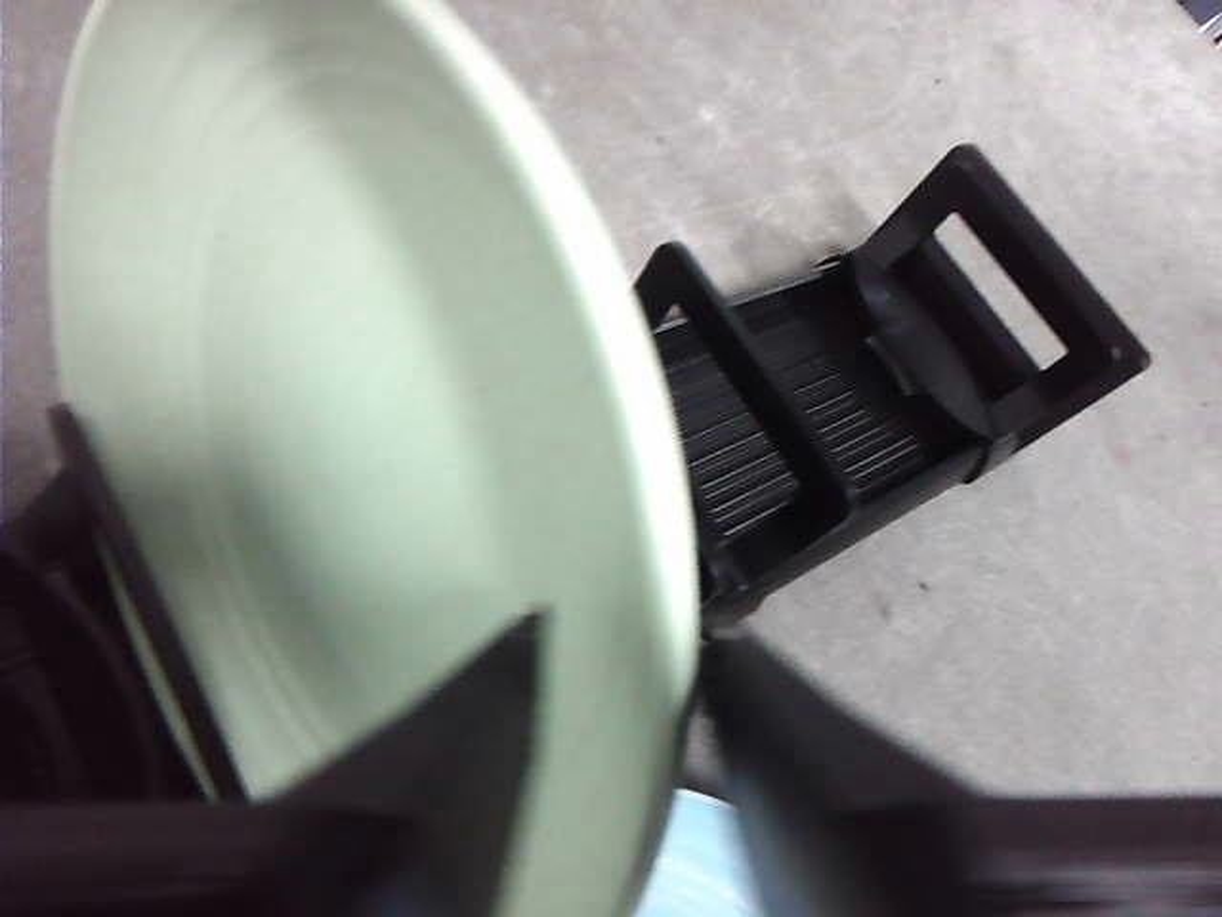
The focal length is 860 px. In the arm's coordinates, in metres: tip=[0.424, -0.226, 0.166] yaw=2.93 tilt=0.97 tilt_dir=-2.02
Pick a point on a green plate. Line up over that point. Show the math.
Green plate: pixel (363, 383)
Where the gripper would land: (625, 635)
Error right in the picture ≈ -0.046 m
Error up in the picture ≈ 0.064 m
Picture right, in the arm's axes = (cos(yaw), sin(yaw)) = (cos(2.93), sin(2.93)) = (-0.978, 0.210)
Picture up, in the arm's axes = (-sin(yaw), cos(yaw)) = (-0.210, -0.978)
Move = error right × picture right + error up × picture up = -0.046 × (-0.978, 0.210) + 0.064 × (-0.210, -0.978) = (0.032, -0.072) m
Target = tip + move = (0.424, -0.226) + (0.032, -0.072) = (0.456, -0.298) m
Length of the move = √(0.032² + (-0.072)²) = 0.079 m
Lined up before moving (within 0.02 m)? 0.079 ≥ 0.02, so no
